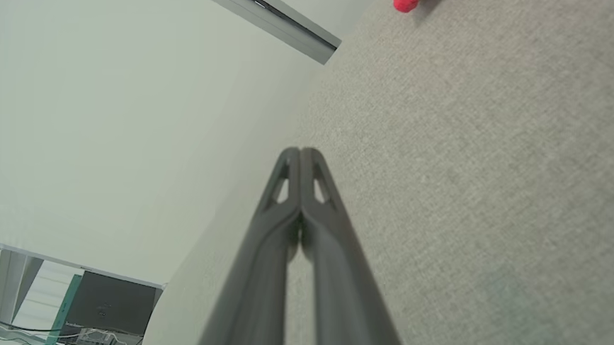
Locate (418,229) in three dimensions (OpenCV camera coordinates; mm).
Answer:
(59, 30, 188)

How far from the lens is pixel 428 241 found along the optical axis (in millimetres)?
181

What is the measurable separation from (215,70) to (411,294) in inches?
25.73

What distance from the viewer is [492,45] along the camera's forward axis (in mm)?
188

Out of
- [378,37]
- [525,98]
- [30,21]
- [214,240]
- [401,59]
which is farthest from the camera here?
[30,21]

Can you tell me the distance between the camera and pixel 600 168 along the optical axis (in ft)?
0.422

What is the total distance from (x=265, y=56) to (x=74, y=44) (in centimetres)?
37.9

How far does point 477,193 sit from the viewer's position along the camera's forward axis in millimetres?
167

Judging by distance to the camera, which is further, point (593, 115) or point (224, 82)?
point (224, 82)

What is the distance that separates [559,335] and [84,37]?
0.806m

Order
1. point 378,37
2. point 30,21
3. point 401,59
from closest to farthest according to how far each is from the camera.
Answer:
1. point 401,59
2. point 378,37
3. point 30,21

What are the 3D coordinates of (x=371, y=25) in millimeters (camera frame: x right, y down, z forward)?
(65, -148, 337)

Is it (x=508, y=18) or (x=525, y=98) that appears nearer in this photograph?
(x=525, y=98)

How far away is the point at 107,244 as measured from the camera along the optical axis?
1.076 m

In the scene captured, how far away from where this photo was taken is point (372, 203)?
22.5cm

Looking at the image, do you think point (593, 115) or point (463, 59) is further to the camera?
point (463, 59)

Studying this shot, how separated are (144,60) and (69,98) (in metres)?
0.201

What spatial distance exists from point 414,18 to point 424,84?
7.8 centimetres

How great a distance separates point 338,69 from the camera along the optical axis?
0.361m

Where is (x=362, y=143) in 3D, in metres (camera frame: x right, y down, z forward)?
(0.041, -0.022, 0.258)

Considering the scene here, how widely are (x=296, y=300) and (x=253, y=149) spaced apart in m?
0.641

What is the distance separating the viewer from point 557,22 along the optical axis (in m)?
0.160

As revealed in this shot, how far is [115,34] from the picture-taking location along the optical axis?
649 millimetres
